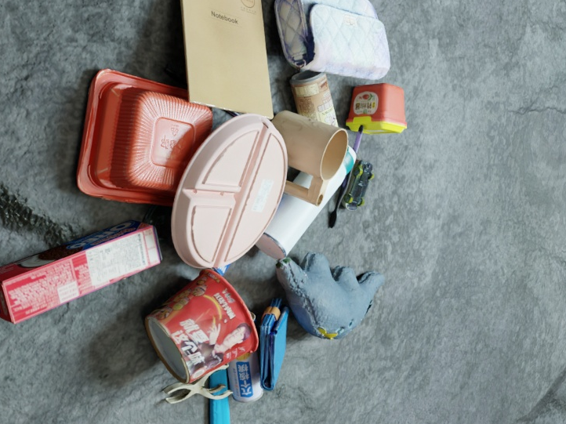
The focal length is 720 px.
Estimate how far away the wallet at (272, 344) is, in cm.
112.7
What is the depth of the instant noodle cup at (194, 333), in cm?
99.9
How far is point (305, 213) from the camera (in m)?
1.12
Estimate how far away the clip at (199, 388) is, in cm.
106.6
